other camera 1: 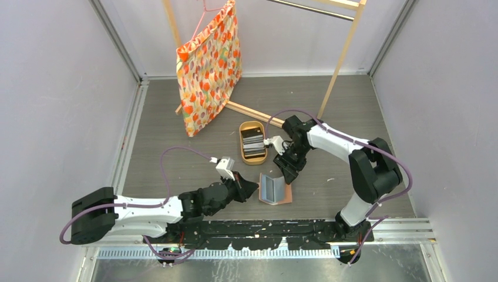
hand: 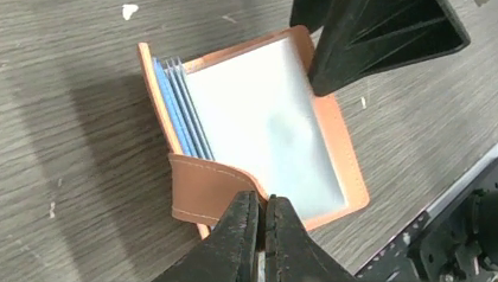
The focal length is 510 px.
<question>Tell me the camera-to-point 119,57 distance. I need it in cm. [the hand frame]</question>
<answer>25 centimeters</answer>
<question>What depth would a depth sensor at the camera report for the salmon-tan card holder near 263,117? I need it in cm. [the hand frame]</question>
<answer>25 centimeters</answer>
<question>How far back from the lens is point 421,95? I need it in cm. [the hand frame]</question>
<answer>43 centimeters</answer>
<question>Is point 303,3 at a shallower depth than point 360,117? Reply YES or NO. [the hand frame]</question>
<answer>YES</answer>
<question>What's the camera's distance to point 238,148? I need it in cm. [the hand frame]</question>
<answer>25 centimeters</answer>
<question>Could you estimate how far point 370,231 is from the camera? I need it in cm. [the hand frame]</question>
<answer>34 centimeters</answer>
